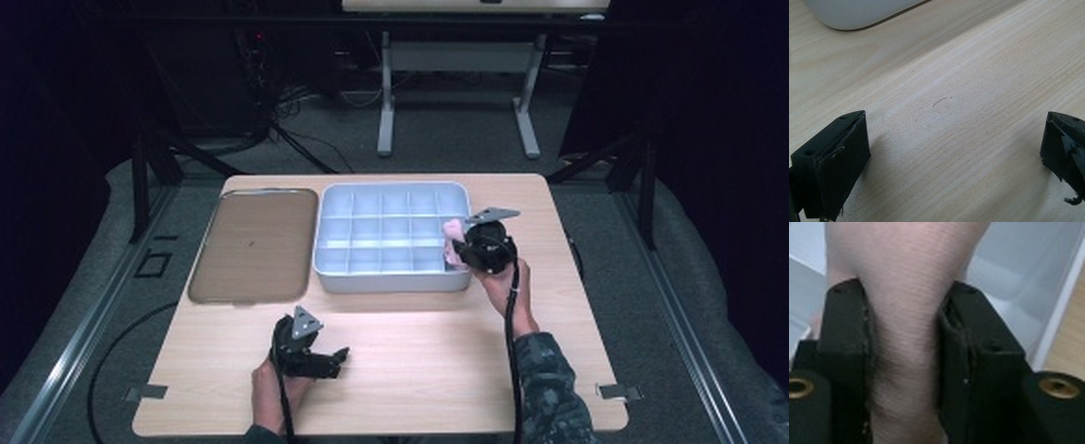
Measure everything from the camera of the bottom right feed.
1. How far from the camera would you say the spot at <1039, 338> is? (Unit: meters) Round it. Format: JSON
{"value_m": 0.13}
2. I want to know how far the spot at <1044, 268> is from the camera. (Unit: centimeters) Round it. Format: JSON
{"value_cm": 20}
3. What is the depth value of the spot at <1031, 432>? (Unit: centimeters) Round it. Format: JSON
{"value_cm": 7}
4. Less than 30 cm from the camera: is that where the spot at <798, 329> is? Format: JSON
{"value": true}
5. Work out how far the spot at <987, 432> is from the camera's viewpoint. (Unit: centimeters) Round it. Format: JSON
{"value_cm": 8}
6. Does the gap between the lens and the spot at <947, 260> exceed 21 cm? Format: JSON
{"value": false}
